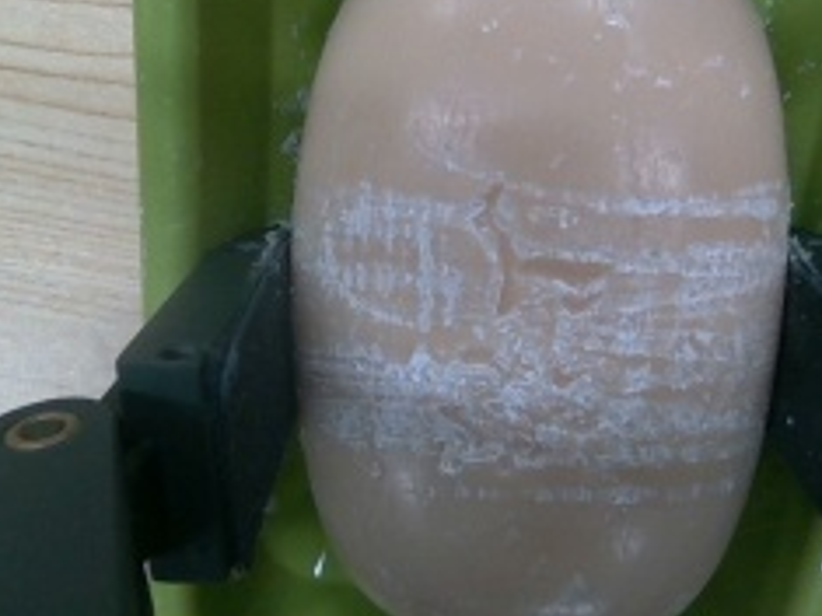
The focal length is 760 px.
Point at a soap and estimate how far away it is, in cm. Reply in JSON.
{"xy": [543, 176], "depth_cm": 7.1}
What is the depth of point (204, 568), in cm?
7.1
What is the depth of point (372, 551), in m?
0.082
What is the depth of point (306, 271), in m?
0.081
